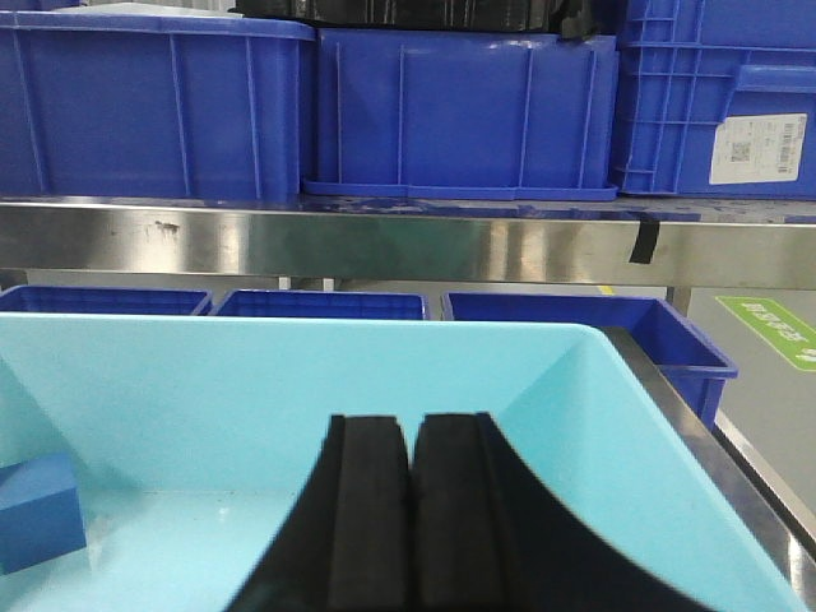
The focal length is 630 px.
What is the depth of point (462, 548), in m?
0.08
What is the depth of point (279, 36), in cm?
55.9
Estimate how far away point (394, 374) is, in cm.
32.8
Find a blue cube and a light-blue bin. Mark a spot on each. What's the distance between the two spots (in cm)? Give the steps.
Blue cube: pixel (38, 511), depth ≈ 28.4 cm
Light-blue bin: pixel (612, 422), depth ≈ 28.3 cm
Difference in the image plane ≈ 26.0 cm
Depth difference = 28.4 - 28.3 = 0.1 cm
Distance = sqrt(difference in the image plane^2 + depth difference^2) = sqrt(26.0^2 + 0.1^2) = 26.0 cm
